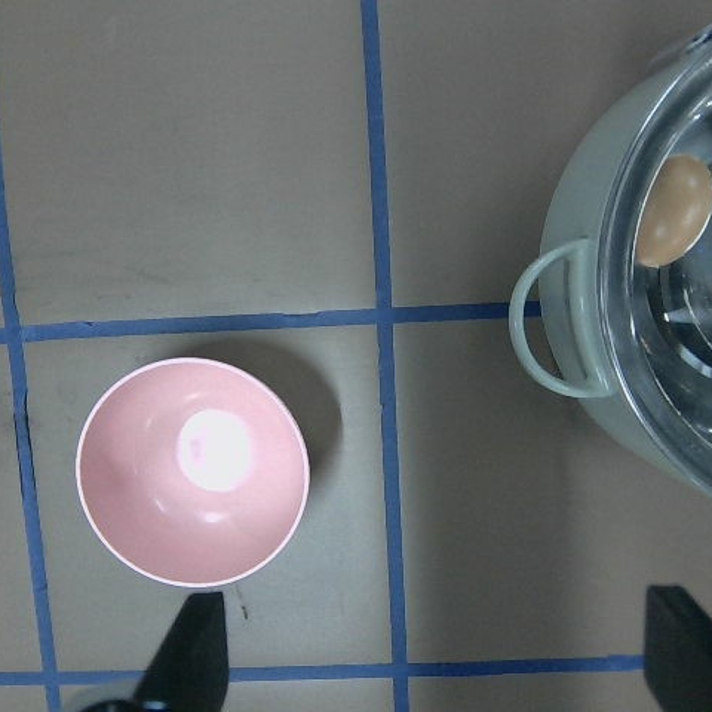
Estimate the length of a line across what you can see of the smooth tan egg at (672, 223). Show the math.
Real span ≈ 5.6 cm
Edge pixels: (658, 266), (694, 158)
Span in pixels = √((694 - 658)² + (266 - 158)²) = 114 px
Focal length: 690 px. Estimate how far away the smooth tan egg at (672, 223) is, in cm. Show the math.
Distance from the camera = focal length × real span / span in pixels = 690 × 5.6 / 114 = 33.9 cm
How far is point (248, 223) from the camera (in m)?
0.429
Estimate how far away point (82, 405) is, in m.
0.447
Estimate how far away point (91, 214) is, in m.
0.432
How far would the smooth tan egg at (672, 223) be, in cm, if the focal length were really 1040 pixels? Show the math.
Distance from the camera = focal length × real span / span in pixels = 1040 × 5.6 / 114 = 51.1 cm
